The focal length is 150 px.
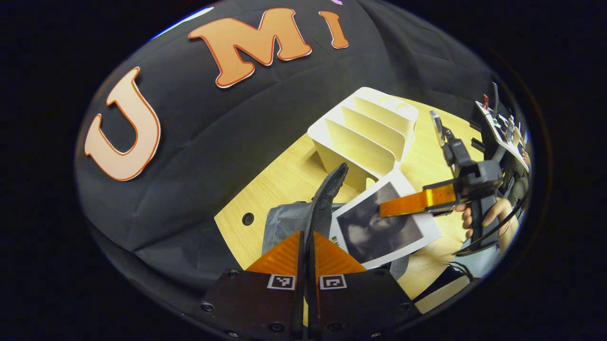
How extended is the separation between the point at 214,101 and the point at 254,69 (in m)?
0.160

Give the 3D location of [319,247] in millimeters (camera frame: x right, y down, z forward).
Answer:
(14, 66, 105)

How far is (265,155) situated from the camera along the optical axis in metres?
0.587

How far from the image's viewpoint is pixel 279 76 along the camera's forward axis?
15.67 inches

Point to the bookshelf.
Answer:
(365, 137)

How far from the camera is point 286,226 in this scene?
0.419 m

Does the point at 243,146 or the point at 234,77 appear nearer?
the point at 234,77

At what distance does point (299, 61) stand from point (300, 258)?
0.602 m

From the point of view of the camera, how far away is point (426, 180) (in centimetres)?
37.4

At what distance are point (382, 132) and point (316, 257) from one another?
0.445m

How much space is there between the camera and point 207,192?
466mm

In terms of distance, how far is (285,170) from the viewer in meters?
0.599

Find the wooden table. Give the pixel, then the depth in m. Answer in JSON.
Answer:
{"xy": [285, 177], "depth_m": 0.579}

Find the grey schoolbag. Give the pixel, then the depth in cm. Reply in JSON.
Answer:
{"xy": [285, 220], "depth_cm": 43.1}

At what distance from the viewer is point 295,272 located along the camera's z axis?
0.241 ft

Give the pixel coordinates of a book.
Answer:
[386, 227]

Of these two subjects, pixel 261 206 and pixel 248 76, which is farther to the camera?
pixel 261 206

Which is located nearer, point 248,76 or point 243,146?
point 248,76

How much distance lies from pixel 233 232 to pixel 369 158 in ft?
1.855

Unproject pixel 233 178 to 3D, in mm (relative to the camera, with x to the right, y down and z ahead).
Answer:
(-261, 23, 530)

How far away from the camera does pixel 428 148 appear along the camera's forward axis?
424mm
